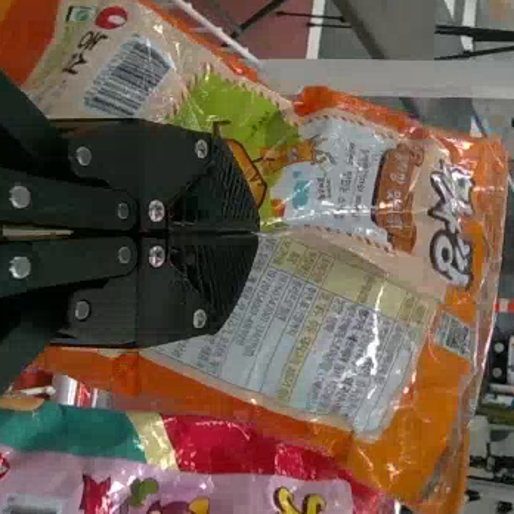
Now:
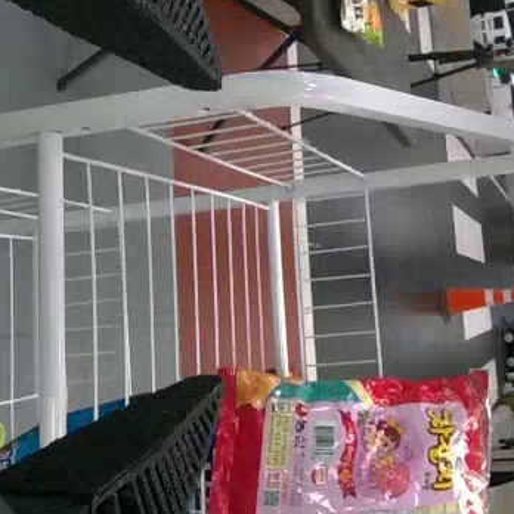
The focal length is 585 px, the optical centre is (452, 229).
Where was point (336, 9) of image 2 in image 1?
out of view
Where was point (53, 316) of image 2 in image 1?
out of view
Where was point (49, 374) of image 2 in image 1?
out of view
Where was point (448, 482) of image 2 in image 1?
out of view
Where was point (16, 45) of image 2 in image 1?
out of view
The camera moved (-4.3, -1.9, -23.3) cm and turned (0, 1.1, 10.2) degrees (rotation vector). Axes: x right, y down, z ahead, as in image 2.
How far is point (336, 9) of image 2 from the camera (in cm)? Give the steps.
Match in image 1: out of view, so can't triangulate
Estimated depth: about 132.1 cm
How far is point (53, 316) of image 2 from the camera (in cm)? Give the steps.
Match in image 1: out of view, so can't triangulate
Estimated depth: about 31.2 cm
